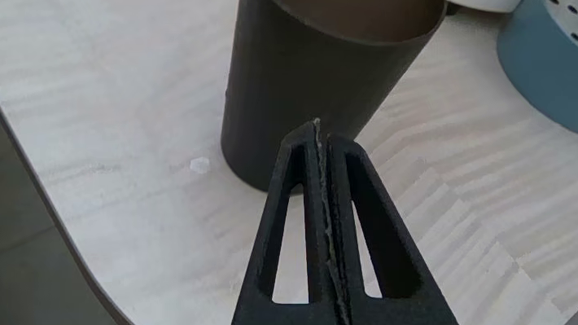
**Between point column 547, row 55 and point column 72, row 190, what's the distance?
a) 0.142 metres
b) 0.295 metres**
b

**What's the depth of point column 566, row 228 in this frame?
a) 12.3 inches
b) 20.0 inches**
a

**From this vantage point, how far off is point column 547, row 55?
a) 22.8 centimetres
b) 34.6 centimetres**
b

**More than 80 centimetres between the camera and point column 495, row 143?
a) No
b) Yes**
a

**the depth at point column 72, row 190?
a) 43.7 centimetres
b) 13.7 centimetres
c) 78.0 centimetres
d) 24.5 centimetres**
d

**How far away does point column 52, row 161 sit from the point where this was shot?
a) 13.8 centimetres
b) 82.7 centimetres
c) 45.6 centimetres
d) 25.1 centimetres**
d

